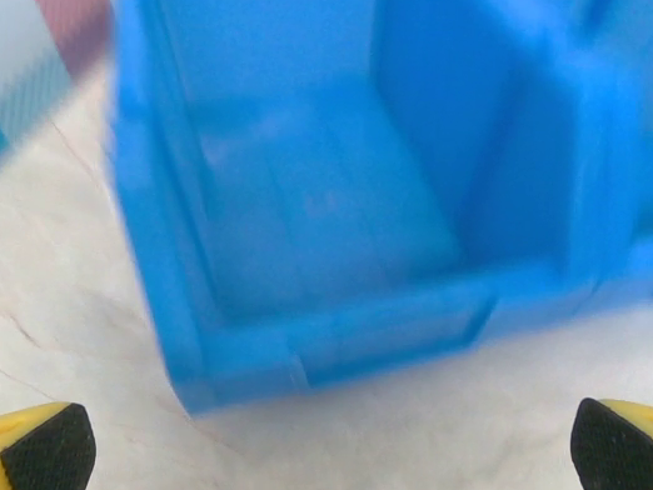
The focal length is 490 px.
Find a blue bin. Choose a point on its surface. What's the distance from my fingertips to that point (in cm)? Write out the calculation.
Where the fingertips would meet: at (332, 428), depth: about 9.3 cm
Blue bin: at (369, 153), depth: about 30.0 cm
Ahead = object depth - fingertip depth = 30.0 - 9.3 = 20.7 cm
Right of the fingertips: about 2.5 cm
Down from the fingertips: about -9.0 cm
Straight-line distance = sqrt(ahead^2 + right^2 + down^2) = sqrt(20.7^2 + 2.5^2 + (-9.0)^2) = 22.7 cm
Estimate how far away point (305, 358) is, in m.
0.165
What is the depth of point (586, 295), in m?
0.185
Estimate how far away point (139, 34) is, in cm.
17.5
